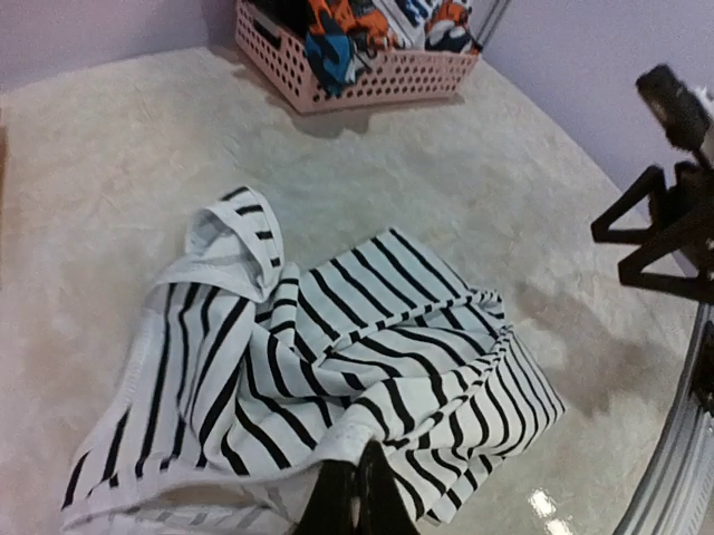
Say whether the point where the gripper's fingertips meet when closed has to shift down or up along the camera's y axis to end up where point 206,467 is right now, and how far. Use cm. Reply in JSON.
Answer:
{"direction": "down", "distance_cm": 6.8}

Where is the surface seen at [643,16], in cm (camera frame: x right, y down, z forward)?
(52.8, -45.0, 45.1)

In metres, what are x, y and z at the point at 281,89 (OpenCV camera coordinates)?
(-0.081, -0.192, 0.389)

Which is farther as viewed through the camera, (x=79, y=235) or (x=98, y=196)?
(x=98, y=196)

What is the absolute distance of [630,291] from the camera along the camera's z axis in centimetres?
40.7

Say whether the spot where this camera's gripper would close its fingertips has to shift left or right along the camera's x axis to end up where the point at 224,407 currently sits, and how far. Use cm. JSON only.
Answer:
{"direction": "left", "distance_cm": 7.8}

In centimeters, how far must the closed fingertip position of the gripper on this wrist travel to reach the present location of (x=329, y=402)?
14.9

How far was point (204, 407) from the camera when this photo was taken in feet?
0.670

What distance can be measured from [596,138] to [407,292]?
61.3 centimetres

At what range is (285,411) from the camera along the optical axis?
0.224 metres

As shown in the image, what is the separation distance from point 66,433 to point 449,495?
0.783 ft

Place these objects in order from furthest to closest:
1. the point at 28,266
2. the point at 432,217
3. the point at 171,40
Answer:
the point at 171,40 > the point at 432,217 > the point at 28,266

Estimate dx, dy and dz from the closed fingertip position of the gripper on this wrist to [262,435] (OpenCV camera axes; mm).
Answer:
(-56, 52, 117)

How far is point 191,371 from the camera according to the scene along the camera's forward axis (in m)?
0.218

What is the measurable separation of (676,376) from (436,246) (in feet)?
1.234

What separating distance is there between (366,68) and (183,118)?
0.190 m

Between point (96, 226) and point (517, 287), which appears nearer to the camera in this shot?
point (96, 226)

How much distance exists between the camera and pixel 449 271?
318 mm

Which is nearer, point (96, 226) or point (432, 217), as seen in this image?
point (96, 226)

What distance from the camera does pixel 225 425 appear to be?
20.5cm

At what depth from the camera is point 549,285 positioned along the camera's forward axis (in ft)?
1.166

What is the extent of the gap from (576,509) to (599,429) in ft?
0.269

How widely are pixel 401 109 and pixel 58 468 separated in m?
0.494

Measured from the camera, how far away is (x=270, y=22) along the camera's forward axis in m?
0.334

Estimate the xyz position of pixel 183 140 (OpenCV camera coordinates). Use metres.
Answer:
(-0.158, -0.112, 0.316)

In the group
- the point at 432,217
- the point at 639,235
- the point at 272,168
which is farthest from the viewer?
the point at 432,217

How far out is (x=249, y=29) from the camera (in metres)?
0.400
